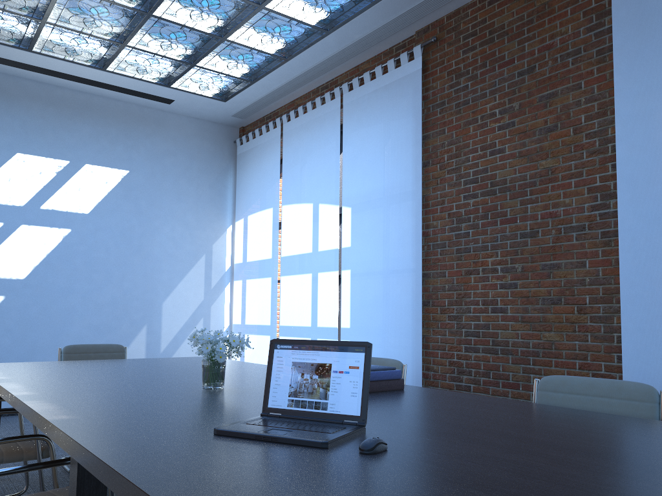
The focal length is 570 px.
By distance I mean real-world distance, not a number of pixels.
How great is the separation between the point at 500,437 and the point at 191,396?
1393 millimetres

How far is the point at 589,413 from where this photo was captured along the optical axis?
223 cm

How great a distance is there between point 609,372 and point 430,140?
262 centimetres

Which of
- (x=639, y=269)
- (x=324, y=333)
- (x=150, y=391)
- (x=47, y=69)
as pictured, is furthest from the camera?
(x=47, y=69)

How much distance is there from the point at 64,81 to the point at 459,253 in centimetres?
524

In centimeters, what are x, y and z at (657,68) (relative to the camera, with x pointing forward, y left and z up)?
(371, -211, 131)

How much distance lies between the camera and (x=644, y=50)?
12.4 feet

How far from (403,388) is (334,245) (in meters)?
3.63

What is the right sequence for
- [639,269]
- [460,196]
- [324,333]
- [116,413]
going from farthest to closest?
[324,333], [460,196], [639,269], [116,413]

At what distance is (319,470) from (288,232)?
234 inches

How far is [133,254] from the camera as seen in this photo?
7.55 m

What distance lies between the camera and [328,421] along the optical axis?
185 cm

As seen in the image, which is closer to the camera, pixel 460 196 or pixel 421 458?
pixel 421 458

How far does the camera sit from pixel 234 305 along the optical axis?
8.23 m

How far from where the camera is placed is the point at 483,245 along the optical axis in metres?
4.83

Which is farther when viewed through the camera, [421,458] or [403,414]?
[403,414]

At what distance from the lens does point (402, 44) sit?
19.2 feet

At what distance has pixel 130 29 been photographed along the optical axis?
5711 mm

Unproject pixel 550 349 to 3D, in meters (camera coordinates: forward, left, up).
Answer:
(4.28, -1.64, -0.59)

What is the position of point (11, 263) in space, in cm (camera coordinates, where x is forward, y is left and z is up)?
(670, 373, 9)

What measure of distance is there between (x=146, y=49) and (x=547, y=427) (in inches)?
228

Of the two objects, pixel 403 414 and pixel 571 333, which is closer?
pixel 403 414

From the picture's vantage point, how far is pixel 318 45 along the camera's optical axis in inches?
235
